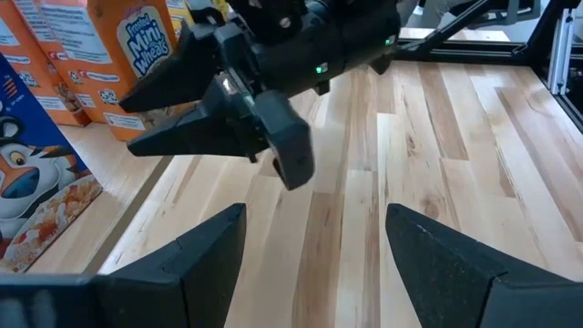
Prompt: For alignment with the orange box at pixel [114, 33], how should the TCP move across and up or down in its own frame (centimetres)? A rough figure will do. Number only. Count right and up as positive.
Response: (-14, 7)

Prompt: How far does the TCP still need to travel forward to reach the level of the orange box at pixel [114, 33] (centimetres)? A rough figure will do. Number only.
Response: 13

